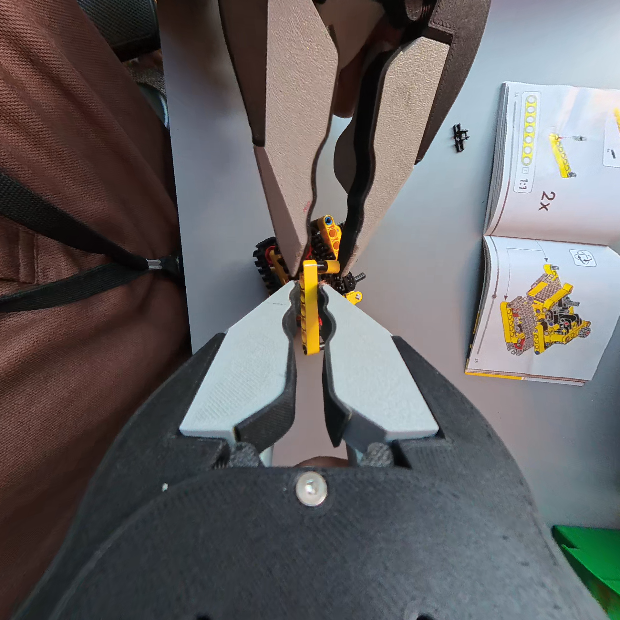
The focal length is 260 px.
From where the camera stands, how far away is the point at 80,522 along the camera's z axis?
48mm

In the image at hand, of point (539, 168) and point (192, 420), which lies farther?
point (539, 168)

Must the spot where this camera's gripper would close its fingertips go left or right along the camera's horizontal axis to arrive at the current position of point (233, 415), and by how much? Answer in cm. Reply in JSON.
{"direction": "left", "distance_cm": 1.9}

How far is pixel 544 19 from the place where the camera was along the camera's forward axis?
0.671 ft

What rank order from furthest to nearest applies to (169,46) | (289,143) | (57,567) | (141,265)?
(169,46) → (141,265) → (289,143) → (57,567)

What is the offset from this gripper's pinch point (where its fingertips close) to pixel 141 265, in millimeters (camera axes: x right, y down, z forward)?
(-121, -18, 35)

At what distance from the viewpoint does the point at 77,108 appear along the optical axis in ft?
0.495

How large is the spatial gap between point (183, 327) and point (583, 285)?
0.329 meters

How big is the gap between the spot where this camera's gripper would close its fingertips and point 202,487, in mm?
115

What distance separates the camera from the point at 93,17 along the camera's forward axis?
261mm

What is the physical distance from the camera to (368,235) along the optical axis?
13.3 centimetres

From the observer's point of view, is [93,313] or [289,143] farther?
[93,313]

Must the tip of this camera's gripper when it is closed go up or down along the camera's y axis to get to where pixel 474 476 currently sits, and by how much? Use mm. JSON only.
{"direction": "down", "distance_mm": 49}

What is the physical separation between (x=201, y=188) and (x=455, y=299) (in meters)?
0.238

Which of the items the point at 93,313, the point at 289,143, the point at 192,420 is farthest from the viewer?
the point at 93,313

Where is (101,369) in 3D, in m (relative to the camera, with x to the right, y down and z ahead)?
(-0.131, 0.038, 0.164)

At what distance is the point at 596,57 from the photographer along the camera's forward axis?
0.673 feet

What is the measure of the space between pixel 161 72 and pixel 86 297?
1186mm

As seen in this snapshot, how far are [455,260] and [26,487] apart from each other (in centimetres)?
30.9

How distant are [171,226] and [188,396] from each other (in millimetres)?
204

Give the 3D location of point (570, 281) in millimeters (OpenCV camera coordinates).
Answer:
(201, -22, 201)

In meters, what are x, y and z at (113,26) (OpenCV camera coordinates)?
(-0.199, -0.288, 0.264)

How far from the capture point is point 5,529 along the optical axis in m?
0.126

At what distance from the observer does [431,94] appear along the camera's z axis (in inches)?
4.08

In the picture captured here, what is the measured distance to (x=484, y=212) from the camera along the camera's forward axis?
0.218m

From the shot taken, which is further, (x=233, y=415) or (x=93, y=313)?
(x=93, y=313)

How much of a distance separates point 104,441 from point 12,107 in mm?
190
